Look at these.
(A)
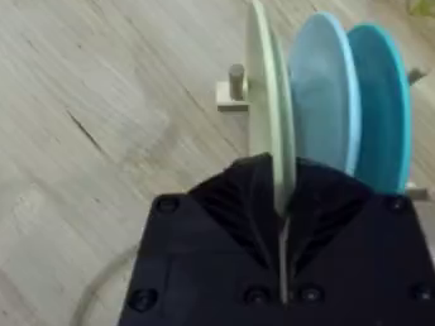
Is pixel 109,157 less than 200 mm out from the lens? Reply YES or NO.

NO

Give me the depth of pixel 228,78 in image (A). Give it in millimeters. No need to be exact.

308 mm

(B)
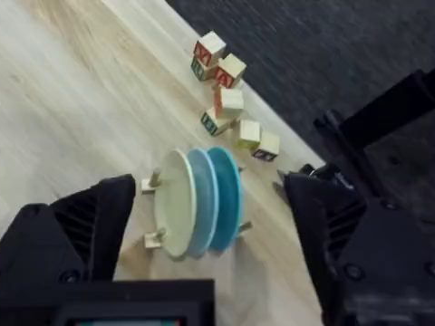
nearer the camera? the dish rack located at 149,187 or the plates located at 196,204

the plates

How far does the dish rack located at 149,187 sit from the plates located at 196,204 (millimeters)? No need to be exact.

116 mm

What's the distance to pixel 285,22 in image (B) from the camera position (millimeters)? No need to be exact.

1827 mm

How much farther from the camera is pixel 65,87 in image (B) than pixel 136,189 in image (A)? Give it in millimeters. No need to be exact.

126 mm

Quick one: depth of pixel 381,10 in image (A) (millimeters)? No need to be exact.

309 mm

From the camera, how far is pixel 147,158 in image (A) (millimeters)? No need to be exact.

306 mm

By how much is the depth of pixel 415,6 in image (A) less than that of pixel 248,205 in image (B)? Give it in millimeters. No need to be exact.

156 mm

